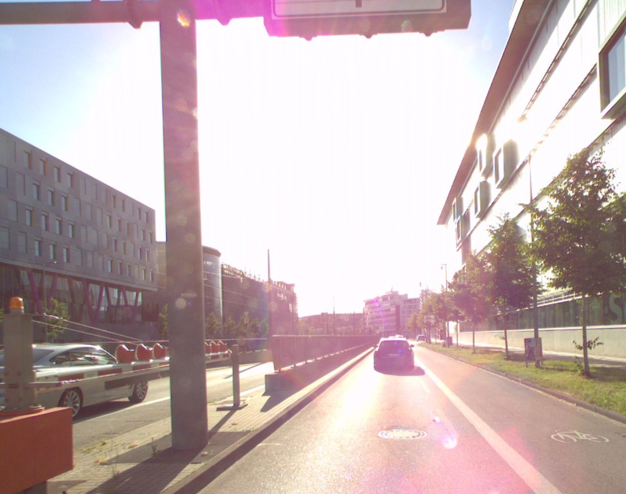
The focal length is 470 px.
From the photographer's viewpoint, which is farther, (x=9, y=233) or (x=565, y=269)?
(x=9, y=233)

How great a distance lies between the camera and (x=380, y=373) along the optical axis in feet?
59.2

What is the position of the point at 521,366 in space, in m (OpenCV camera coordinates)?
(8.10, 4.48, 16.90)

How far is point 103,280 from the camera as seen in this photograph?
276 feet

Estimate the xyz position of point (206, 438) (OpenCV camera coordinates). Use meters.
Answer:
(-1.40, 2.53, 6.31)

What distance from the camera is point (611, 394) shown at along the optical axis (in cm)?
878

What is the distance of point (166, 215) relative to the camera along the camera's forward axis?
677 centimetres

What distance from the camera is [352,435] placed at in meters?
6.93

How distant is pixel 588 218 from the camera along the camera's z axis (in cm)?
1274

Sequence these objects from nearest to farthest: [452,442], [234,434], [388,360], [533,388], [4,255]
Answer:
[452,442], [234,434], [533,388], [388,360], [4,255]

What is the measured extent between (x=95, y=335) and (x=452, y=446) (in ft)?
272

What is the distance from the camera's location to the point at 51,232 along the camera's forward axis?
73.8 m

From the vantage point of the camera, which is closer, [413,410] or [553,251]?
[413,410]

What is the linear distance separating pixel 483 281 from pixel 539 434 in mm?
16557

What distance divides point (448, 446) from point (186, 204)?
15.6 feet

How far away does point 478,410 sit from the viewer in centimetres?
855

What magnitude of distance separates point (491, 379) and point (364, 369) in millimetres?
7118

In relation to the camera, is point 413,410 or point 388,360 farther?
point 388,360

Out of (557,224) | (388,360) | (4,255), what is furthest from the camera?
(4,255)

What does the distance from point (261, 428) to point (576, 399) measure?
6.82 m

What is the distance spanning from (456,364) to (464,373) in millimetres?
5681

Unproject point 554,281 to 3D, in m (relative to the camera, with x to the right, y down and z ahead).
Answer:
(7.60, 0.99, 13.92)

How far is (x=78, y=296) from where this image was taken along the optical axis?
262ft
